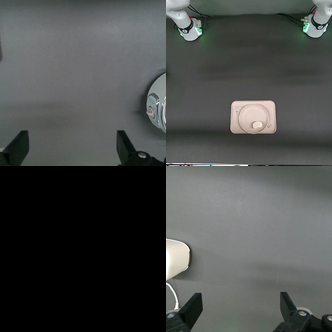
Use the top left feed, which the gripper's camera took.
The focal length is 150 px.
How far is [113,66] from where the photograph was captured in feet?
1.89

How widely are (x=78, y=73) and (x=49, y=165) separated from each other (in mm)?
433

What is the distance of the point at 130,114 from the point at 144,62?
0.21m

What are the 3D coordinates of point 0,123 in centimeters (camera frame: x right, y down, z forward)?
(-35.5, 17.3, 63.4)

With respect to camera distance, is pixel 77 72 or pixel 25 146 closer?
pixel 25 146

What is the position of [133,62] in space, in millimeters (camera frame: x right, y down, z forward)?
(193, -79, 572)

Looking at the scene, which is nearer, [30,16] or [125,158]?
[125,158]

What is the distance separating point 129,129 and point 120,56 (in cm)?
29.9

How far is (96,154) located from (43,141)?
234 millimetres

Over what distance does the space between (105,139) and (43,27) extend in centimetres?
51.4

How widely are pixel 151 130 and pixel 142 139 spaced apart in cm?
5.5

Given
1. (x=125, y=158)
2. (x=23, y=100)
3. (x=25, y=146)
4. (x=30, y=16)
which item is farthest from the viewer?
(x=23, y=100)

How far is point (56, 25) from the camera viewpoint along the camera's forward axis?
1.824ft

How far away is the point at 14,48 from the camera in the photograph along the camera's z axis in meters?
0.58

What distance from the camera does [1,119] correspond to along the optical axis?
63.1 cm

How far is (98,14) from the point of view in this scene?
0.55m

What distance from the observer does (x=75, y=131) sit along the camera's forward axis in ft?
2.07

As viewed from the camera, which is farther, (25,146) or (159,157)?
(159,157)

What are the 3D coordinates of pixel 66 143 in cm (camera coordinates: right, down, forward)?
(-7.1, 25.7, 64.1)

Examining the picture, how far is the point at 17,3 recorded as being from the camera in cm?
54.6

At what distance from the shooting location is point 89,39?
56.1 cm

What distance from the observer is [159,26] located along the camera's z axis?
0.55 meters

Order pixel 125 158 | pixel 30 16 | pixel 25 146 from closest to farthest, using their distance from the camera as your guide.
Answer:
pixel 125 158 → pixel 25 146 → pixel 30 16
